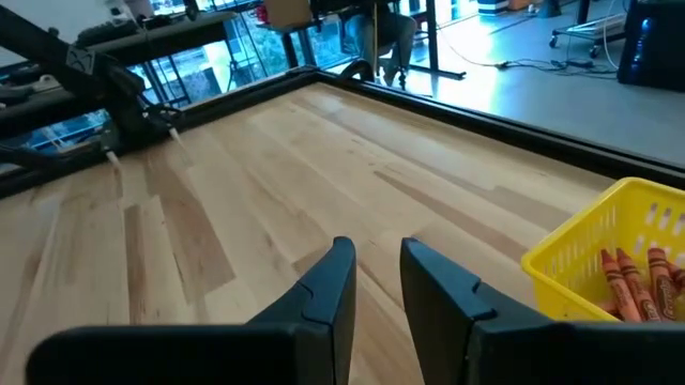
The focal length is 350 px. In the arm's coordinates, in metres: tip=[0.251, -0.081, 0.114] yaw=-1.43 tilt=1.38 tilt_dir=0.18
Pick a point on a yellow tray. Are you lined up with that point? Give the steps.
Yellow tray: at (634, 219)
Spot straight below the gripper: below the image
Error right in the image ≈ 0.158 m
Error up in the image ≈ 0.099 m
Image right, in the arm's axes = (cos(yaw), sin(yaw)) = (cos(-1.43), sin(-1.43)) = (0.140, -0.990)
Image up, in the arm's axes = (-sin(yaw), cos(yaw)) = (0.990, 0.140)
Move = error right × image right + error up × image up = 0.158 × (0.140, -0.990) + 0.099 × (0.990, 0.140) = (0.120, -0.143) m
Goal = tip + move = (0.251, -0.081) + (0.120, -0.143) = (0.371, -0.224) m
Distance to move = √(0.120² + (-0.143)²) = 0.187 m
Lined up (within 0.02 m)? 0.187 ≥ 0.02, so no
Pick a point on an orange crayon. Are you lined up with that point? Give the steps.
Orange crayon: at (648, 310)
Spot straight below the gripper: below the image
Error right in the image ≈ 0.132 m
Error up in the image ≈ 0.044 m
Image right, in the arm's axes = (cos(yaw), sin(yaw)) = (cos(-1.43), sin(-1.43)) = (0.140, -0.990)
Image up, in the arm's axes = (-sin(yaw), cos(yaw)) = (0.990, 0.140)
Move = error right × image right + error up × image up = 0.132 × (0.140, -0.990) + 0.044 × (0.990, 0.140) = (0.062, -0.125) m
Goal = tip + move = (0.251, -0.081) + (0.062, -0.125) = (0.313, -0.206) m
Distance to move = √(0.062² + (-0.125)²) = 0.140 m
Lined up (within 0.02 m)? 0.140 ≥ 0.02, so no
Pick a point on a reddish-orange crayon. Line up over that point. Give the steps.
Reddish-orange crayon: at (624, 299)
Spot straight below the gripper: below the image
Error right in the image ≈ 0.127 m
Error up in the image ≈ 0.054 m
Image right, in the arm's axes = (cos(yaw), sin(yaw)) = (cos(-1.43), sin(-1.43)) = (0.140, -0.990)
Image up, in the arm's axes = (-sin(yaw), cos(yaw)) = (0.990, 0.140)
Move = error right × image right + error up × image up = 0.127 × (0.140, -0.990) + 0.054 × (0.990, 0.140) = (0.071, -0.118) m
Goal = tip + move = (0.251, -0.081) + (0.071, -0.118) = (0.322, -0.199) m
Distance to move = √(0.071² + (-0.118)²) = 0.138 m
Lined up to begin with (within 0.02 m)? 0.138 ≥ 0.02, so no
